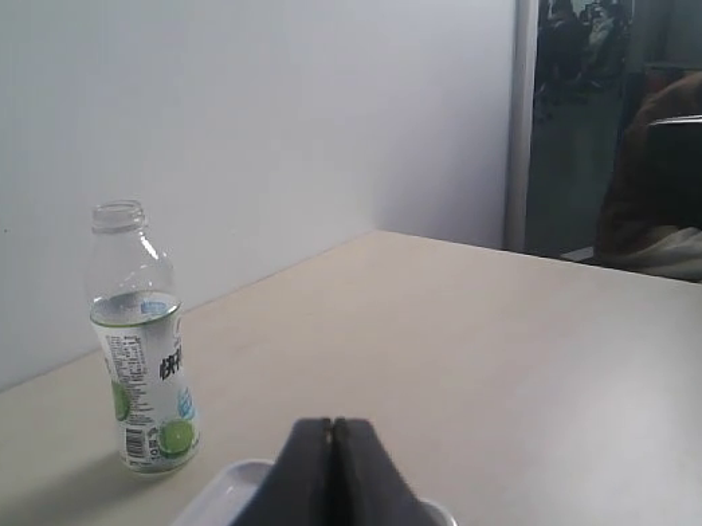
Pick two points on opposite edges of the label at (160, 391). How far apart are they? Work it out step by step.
True size ≈ 5.8 cm
Endpoints: (113, 399), (186, 387)
Apparent size = √((186 − 113)² + (399 − 387)²) = 74 px
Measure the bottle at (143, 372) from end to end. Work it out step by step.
True size ≈ 22.4 cm
Endpoints: (120, 202), (158, 473)
Apparent size = √((158 − 120)² + (473 − 202)²) = 274 px
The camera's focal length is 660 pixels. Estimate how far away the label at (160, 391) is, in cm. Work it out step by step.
Depth = focal length × true size ÷ apparent size = 660 × 5.8 ÷ 74 = 51.7 cm
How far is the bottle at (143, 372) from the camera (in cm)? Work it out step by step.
Depth = focal length × true size ÷ apparent size = 660 × 22.4 ÷ 274 = 54.0 cm
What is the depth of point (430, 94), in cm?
122.4
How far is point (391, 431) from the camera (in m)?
0.594
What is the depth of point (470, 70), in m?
1.318
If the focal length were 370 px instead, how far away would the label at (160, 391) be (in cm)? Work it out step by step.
Depth = focal length × true size ÷ apparent size = 370 × 5.8 ÷ 74 = 29.0 cm
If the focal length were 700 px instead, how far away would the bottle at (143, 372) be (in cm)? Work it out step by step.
Depth = focal length × true size ÷ apparent size = 700 × 22.4 ÷ 274 = 57.2 cm
